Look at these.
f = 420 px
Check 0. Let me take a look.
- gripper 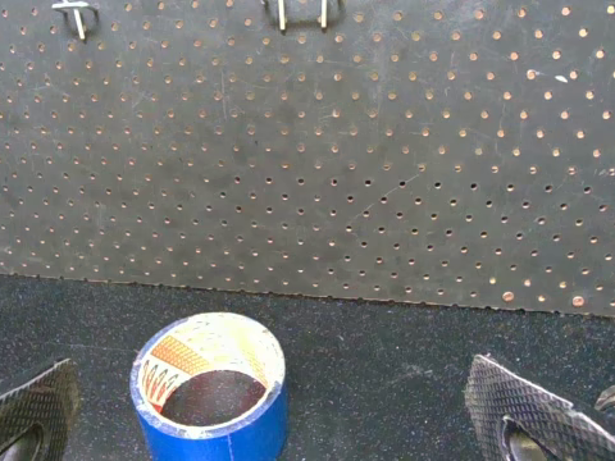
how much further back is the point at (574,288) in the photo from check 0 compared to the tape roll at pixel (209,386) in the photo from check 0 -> 52 millimeters
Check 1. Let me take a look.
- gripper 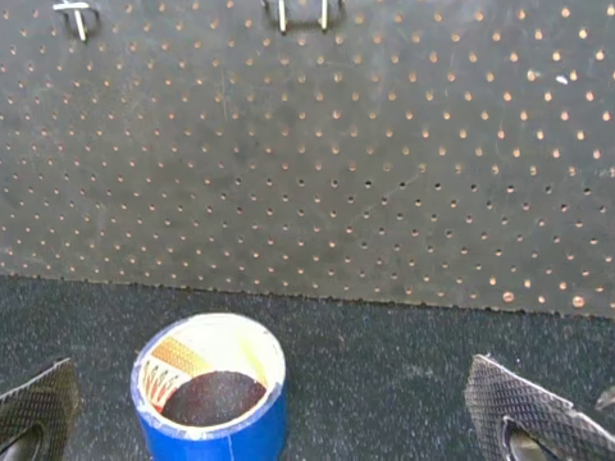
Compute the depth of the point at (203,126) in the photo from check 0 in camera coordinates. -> 319 millimeters
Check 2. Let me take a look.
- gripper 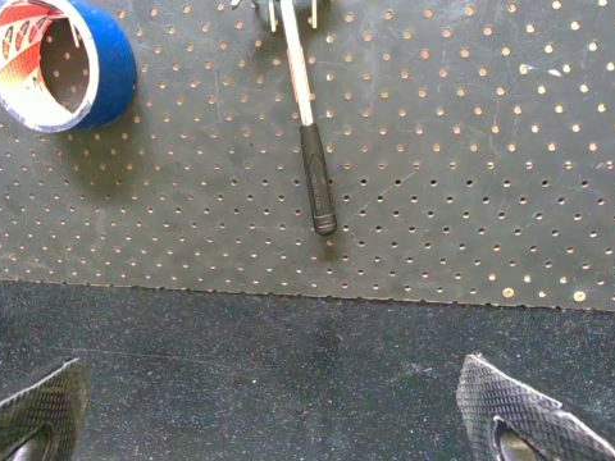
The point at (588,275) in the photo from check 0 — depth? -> 328 millimeters
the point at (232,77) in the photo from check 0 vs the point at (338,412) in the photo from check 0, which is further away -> The point at (232,77) in the photo from check 0
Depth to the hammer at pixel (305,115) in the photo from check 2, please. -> 303 millimeters
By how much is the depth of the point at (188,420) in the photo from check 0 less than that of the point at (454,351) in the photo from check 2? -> 49 millimeters
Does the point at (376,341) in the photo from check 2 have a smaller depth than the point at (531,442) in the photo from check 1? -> No
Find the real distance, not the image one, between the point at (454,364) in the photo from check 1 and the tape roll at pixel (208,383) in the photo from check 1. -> 171 millimeters
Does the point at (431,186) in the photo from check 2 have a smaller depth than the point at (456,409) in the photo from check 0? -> No
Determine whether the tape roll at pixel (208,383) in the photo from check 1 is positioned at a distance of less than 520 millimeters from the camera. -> Yes
